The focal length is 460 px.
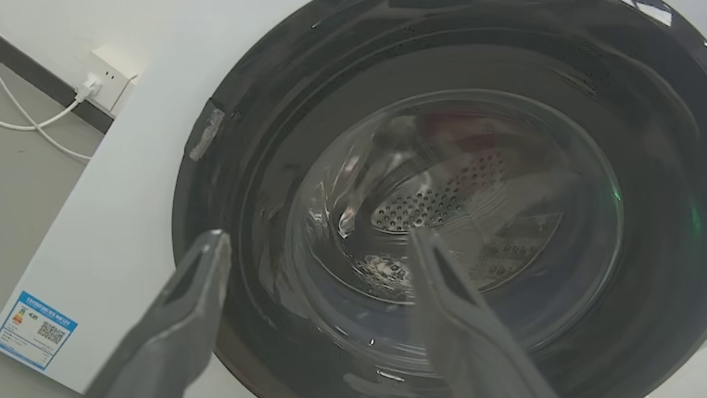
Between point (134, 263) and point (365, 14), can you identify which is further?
point (134, 263)

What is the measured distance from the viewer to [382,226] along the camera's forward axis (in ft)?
1.631

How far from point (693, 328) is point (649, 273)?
0.224ft

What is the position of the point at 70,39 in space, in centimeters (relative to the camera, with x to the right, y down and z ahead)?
(-63.2, -35.9, 98.6)

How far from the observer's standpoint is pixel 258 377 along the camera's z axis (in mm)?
478

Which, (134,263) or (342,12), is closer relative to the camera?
(342,12)

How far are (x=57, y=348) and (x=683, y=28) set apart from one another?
0.695 meters

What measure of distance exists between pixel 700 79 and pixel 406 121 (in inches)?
8.81

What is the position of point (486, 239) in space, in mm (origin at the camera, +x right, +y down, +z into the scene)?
(140, 43, 491)

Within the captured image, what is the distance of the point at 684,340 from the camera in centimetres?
42.8

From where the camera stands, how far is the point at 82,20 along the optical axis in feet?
3.175

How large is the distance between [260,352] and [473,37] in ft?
1.180

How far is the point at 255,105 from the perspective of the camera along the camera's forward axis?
0.357m

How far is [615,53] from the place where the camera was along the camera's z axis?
13.58 inches

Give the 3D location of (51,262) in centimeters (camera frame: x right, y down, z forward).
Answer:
(-32.2, 6.7, 46.3)

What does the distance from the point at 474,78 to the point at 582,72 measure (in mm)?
80

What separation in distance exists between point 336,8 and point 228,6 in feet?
0.290

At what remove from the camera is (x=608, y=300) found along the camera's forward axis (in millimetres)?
440

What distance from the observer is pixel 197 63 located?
0.367m

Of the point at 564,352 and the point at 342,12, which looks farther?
the point at 564,352

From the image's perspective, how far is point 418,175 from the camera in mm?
464
